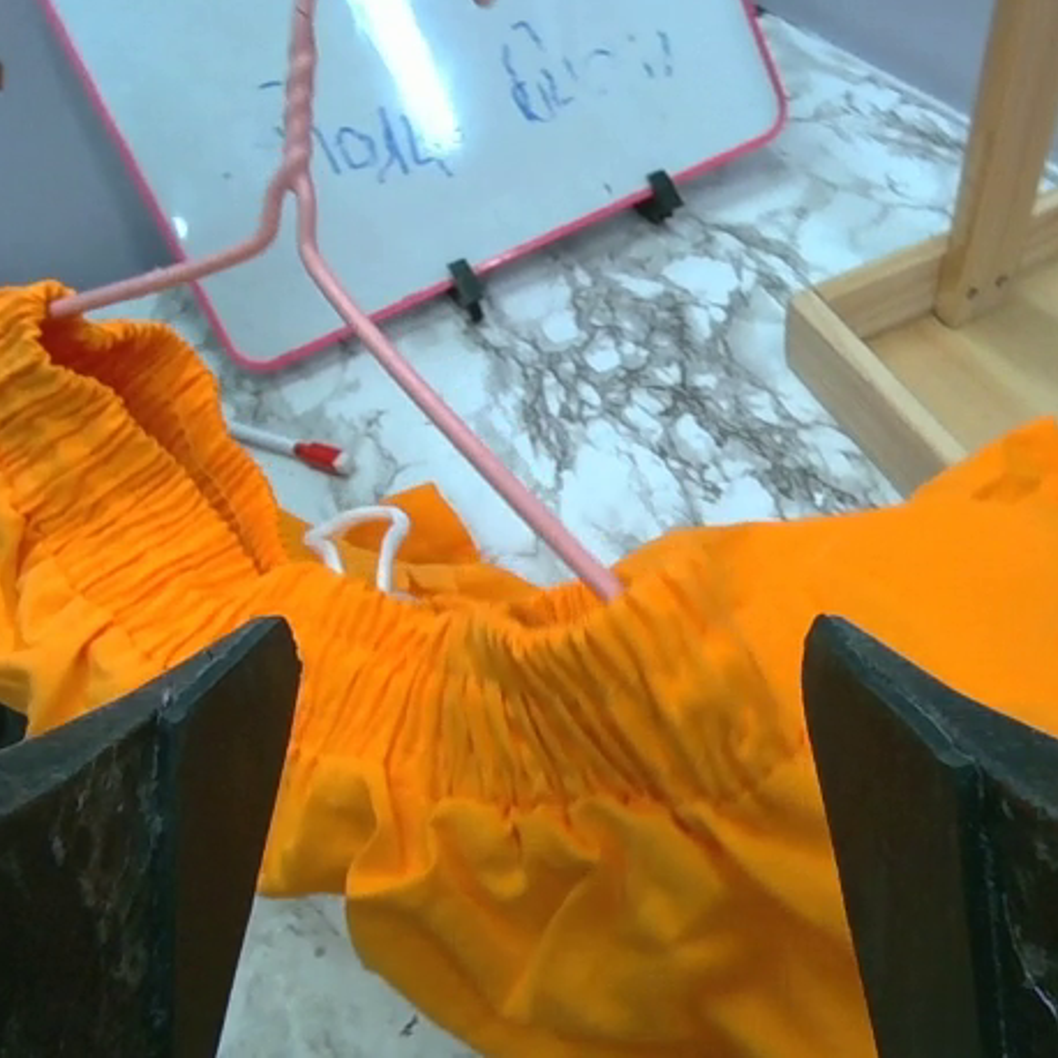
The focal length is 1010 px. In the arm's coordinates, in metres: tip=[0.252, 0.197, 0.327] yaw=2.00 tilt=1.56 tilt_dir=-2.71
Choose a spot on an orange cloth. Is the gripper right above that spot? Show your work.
Orange cloth: at (550, 805)
Where the gripper would land: (591, 792)
Error right in the picture ≈ -0.009 m
Error up in the picture ≈ 0.001 m
Picture right, in the arm's axes = (cos(yaw), sin(yaw)) = (cos(2.00), sin(2.00)) = (-0.416, 0.909)
Picture up, in the arm's axes = (-sin(yaw), cos(yaw)) = (-0.909, -0.416)
Move = error right × picture right + error up × picture up = -0.009 × (-0.416, 0.909) + 0.001 × (-0.909, -0.416) = (0.003, -0.009) m
New position = tip + move = (0.252, 0.197) + (0.003, -0.009) = (0.255, 0.188) m
Length of the move = √(0.003² + (-0.009)²) = 0.009 m
Lined up (within 0.02 m)? 0.009 < 0.02, so yes
